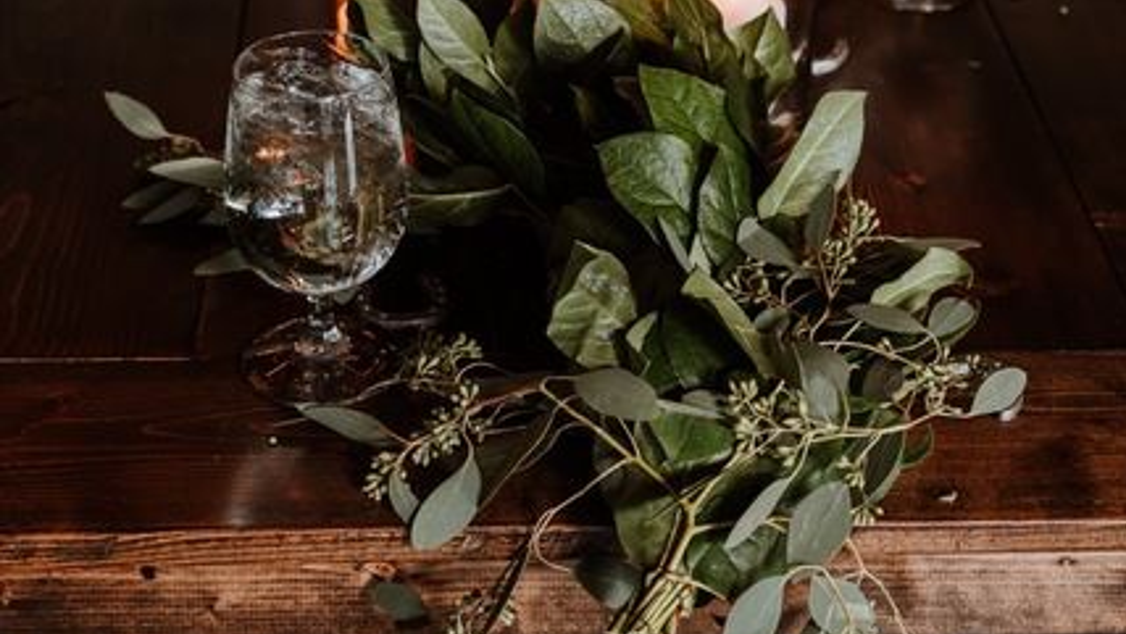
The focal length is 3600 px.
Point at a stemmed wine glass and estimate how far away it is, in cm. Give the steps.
Location: (314, 201)
Endpoints: (311, 32), (317, 401)
Size in the image = sqrt((317 - 311)**2 + (401 - 32)**2) = 369 px
Real size ~ 17.4 cm
Depth = focal length * real size / size in the image = 3600 * 17.4 / 369 = 169.8 cm
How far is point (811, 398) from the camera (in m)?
1.603
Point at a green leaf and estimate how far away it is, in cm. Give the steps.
Location: (816, 156)
Endpoints: (769, 219), (864, 93)
Size in the image = sqrt((864 - 769)**2 + (219 - 93)**2) = 158 px
Real size ~ 7.4 cm
Depth = focal length * real size / size in the image = 3600 * 7.4 / 158 = 168.6 cm
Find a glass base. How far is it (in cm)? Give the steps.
Location: (314, 361)
Endpoints: (243, 366), (390, 356)
Size in the image = sqrt((390 - 243)**2 + (366 - 356)**2) = 147 px
Real size ~ 7.2 cm
Depth = focal length * real size / size in the image = 3600 * 7.2 / 147 = 176.3 cm
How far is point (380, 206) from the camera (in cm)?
170.3
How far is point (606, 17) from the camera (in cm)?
174.1
